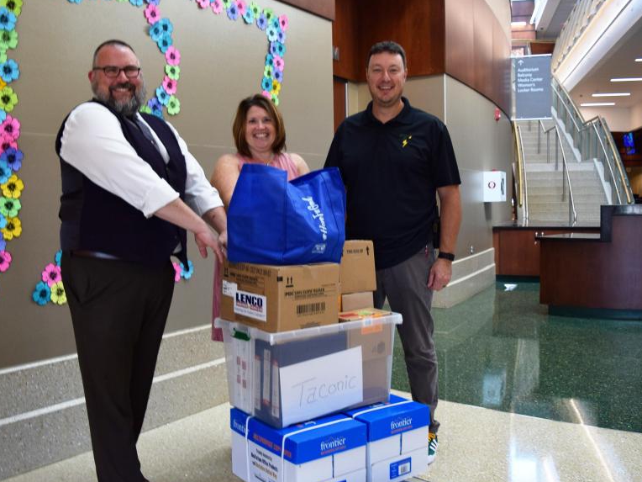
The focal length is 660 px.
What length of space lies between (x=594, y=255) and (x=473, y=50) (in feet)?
10.5

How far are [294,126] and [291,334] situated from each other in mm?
2504

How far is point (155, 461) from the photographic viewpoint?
2871mm

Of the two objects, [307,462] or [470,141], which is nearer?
[307,462]

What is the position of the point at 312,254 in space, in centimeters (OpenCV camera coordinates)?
(-3, 4, 208)

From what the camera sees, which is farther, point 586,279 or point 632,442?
point 586,279

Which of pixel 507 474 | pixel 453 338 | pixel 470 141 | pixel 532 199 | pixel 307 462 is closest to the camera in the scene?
pixel 307 462

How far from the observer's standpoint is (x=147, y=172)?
1959 millimetres

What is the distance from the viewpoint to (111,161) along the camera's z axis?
195 cm

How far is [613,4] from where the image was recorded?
13.0 meters

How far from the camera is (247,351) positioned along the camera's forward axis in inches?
85.9

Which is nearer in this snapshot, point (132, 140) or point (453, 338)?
point (132, 140)

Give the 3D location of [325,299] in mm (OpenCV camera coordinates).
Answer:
(15, 184, 2091)

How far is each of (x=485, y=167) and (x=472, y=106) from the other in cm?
116

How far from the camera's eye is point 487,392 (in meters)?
3.84

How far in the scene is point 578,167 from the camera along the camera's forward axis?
43.5 feet

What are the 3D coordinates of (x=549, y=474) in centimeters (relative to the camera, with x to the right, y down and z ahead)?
(92, 93, 263)

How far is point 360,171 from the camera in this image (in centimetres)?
275

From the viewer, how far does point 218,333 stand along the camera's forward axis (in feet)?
8.54

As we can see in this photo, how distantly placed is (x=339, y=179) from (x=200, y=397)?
1847mm

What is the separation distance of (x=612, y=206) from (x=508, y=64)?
560cm

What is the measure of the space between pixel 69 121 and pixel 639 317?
5.60 meters

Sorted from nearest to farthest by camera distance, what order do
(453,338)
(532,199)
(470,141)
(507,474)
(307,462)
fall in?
(307,462)
(507,474)
(453,338)
(470,141)
(532,199)
